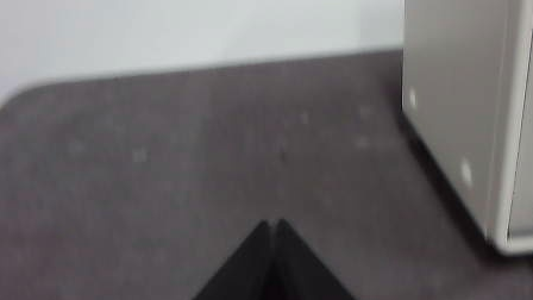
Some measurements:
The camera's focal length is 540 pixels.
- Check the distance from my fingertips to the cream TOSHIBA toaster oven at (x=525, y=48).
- 202 mm
